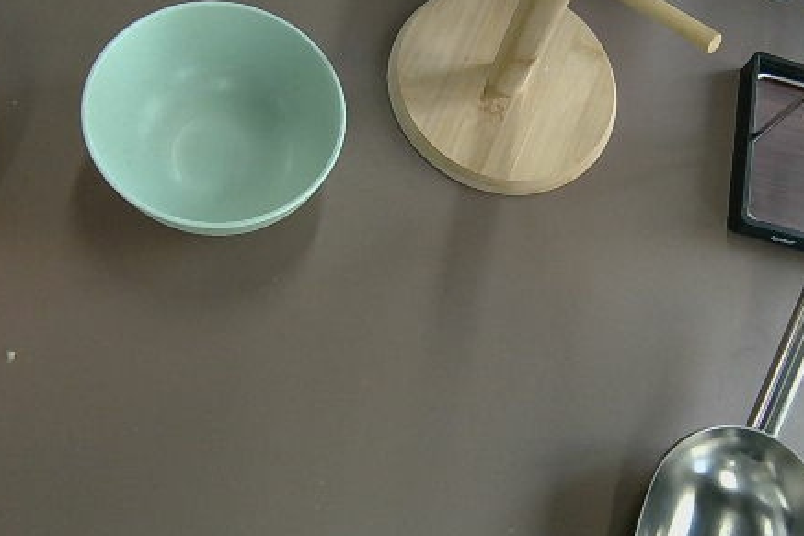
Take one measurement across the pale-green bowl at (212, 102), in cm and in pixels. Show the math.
Real size ~ 13.3 cm
Opposite edges: (81, 117), (344, 117)
Size in the image = 344 - 81 = 263 px
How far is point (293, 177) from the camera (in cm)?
47.1
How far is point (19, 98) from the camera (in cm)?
48.7
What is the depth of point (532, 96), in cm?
54.0
